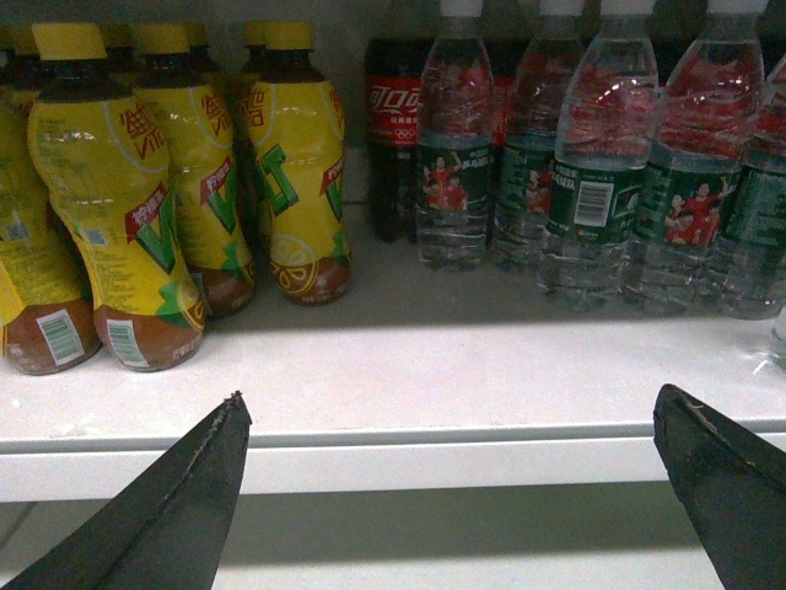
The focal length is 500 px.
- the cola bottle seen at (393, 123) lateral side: Left.
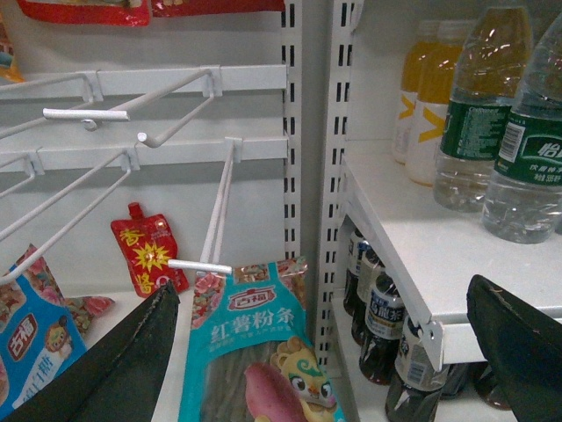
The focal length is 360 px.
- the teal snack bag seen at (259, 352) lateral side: Left.
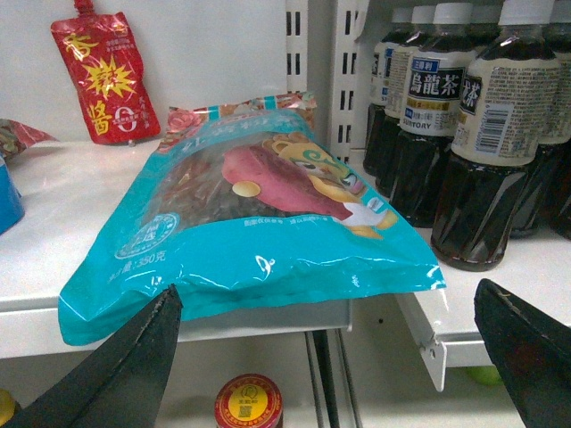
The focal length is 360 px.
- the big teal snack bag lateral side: Left.
